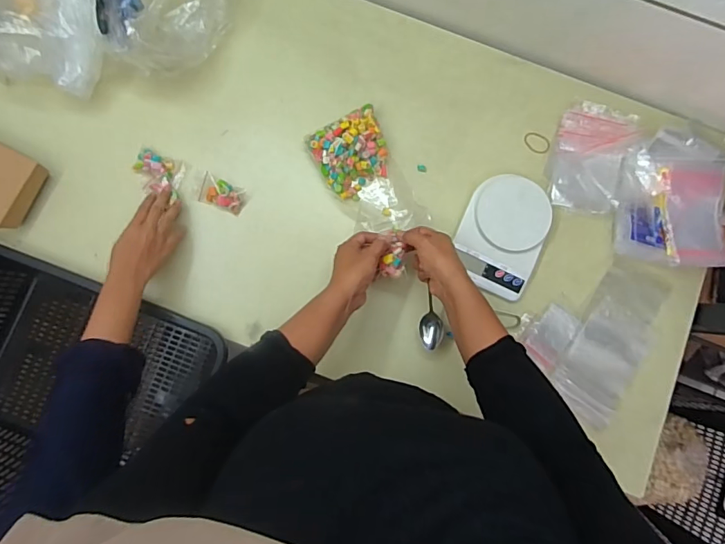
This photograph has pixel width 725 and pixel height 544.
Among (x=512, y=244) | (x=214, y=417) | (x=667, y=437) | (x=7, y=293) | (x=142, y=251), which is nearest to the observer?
(x=214, y=417)

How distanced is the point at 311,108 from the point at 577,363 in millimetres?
582

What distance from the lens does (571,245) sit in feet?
2.393

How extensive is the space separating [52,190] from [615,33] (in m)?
0.885

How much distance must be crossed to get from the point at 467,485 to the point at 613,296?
0.544 meters

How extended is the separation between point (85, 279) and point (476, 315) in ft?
1.980

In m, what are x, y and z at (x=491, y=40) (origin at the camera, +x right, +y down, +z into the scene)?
(0.214, -0.385, 0.728)

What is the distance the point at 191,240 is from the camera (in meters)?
0.706

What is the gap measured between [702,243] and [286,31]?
754mm

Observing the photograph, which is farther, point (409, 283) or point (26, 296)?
point (26, 296)

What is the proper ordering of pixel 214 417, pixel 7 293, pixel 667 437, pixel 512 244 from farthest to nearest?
pixel 667 437, pixel 7 293, pixel 512 244, pixel 214 417

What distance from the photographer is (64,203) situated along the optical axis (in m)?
0.710

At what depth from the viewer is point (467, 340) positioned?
0.548 metres

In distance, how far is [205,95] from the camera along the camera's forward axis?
72.1 centimetres

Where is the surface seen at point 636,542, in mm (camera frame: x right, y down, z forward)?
(201, 197, 347)

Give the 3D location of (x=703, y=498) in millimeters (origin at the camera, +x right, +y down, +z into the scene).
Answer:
(921, 611, 1279)

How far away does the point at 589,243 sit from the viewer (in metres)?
0.732

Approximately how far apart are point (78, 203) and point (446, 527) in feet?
2.374

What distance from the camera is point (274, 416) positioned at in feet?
1.122

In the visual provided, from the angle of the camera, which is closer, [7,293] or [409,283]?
[409,283]

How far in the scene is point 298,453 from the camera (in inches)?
11.79

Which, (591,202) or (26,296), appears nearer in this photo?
(591,202)

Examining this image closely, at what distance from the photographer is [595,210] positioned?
717mm
